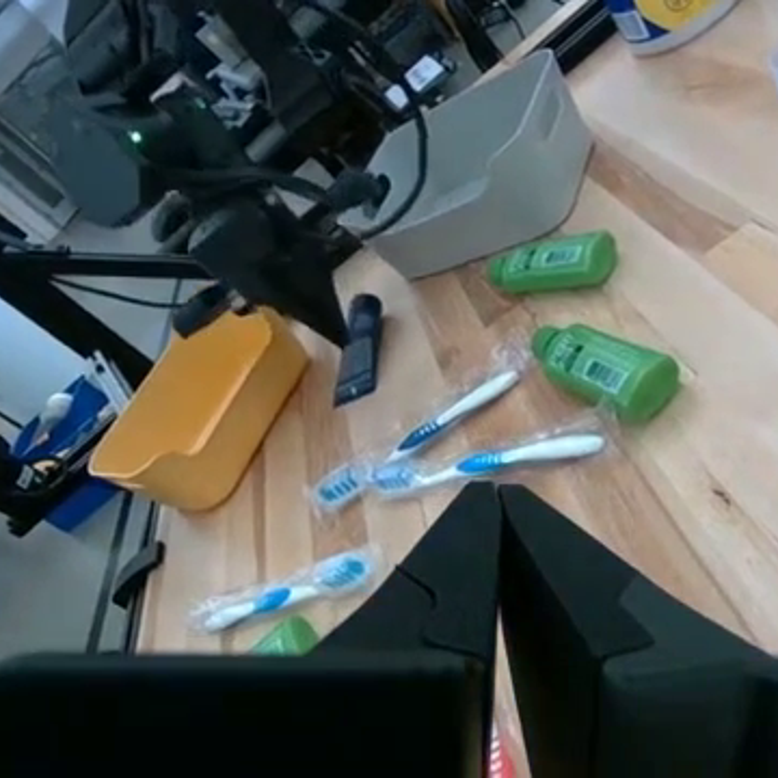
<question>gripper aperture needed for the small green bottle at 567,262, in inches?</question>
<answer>In reality, the small green bottle at 567,262 is 1.4in wide.</answer>
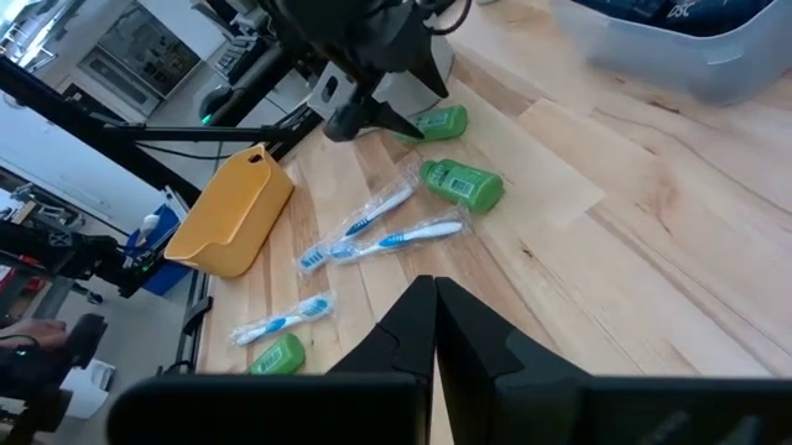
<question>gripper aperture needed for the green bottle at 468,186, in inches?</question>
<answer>In reality, the green bottle at 468,186 is 1.4in wide.</answer>
